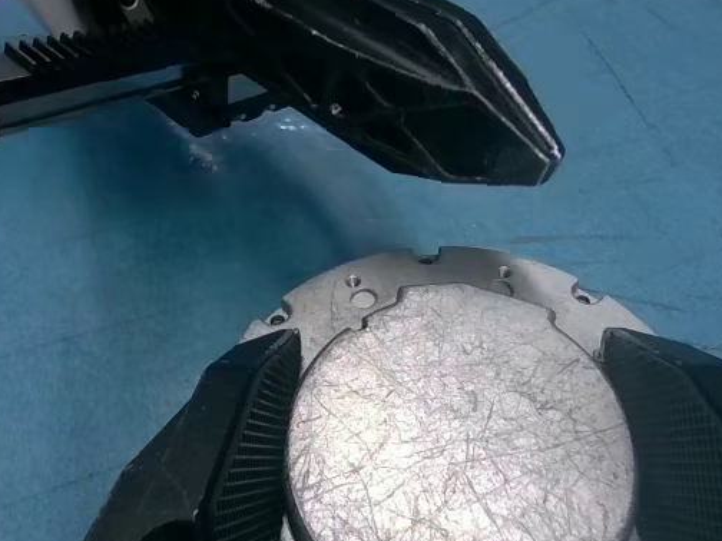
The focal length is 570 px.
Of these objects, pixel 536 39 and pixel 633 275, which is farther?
pixel 536 39

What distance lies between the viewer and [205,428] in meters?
0.071

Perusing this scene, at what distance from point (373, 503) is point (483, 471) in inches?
0.67

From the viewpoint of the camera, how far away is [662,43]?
215 millimetres

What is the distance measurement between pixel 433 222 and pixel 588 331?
68 mm

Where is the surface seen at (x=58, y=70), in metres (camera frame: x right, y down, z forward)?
(-0.056, -0.037, 0.108)

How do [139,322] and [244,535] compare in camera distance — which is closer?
[244,535]

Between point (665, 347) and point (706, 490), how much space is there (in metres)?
0.025

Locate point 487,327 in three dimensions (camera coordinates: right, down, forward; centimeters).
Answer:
(2.3, 1.0, 10.0)

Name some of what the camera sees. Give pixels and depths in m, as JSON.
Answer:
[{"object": "silver-grey disc", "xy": [459, 430], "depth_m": 0.087}]

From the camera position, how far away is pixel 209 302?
14.6cm

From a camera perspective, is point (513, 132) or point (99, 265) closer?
point (513, 132)

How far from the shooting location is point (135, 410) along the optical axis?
5.05 inches

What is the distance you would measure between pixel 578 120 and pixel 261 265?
0.387 ft

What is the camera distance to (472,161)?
10.7 centimetres

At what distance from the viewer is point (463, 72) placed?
92 millimetres

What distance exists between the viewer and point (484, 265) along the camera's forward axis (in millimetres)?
113

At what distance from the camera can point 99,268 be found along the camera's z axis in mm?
152
